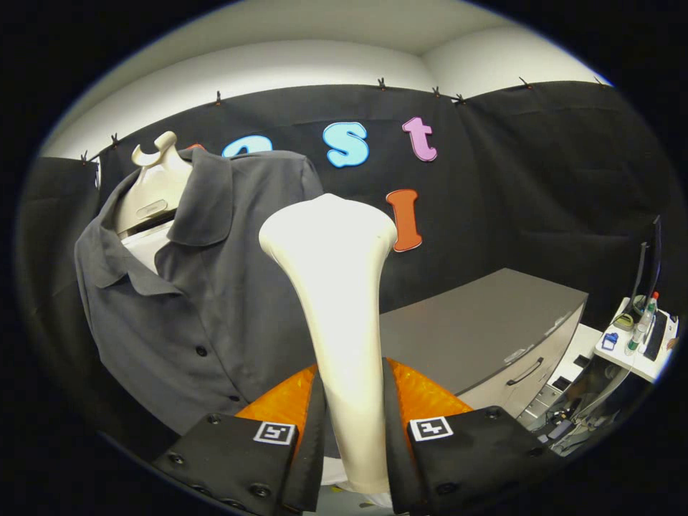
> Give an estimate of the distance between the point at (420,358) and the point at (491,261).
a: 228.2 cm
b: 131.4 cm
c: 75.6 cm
b: 131.4 cm
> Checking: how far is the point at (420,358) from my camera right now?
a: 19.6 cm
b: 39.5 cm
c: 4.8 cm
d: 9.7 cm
b: 39.5 cm
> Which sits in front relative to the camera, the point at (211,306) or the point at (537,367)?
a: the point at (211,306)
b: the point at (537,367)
a: the point at (211,306)
